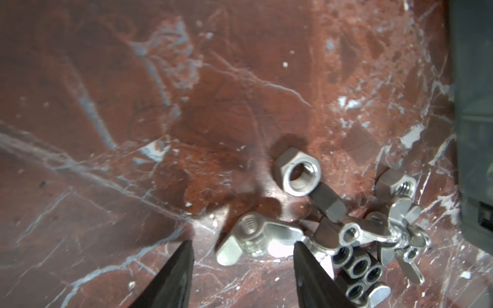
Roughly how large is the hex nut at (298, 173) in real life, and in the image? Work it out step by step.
Physical size: about 2.8 cm
Edge pixels: (274, 162), (318, 183)
Size in the image = sqrt((318 - 274)^2 + (183 - 162)^2) = 49 px
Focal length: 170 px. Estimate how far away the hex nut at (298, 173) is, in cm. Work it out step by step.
Distance from the camera = focal length * physical size / size in the image = 170 * 2.8 / 49 = 9.7 cm
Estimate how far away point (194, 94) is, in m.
0.083
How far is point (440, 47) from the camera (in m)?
0.112
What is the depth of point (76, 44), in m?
0.067
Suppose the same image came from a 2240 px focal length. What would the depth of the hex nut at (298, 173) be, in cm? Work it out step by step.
Distance from the camera = focal length * physical size / size in the image = 2240 * 2.8 / 49 = 128.0 cm
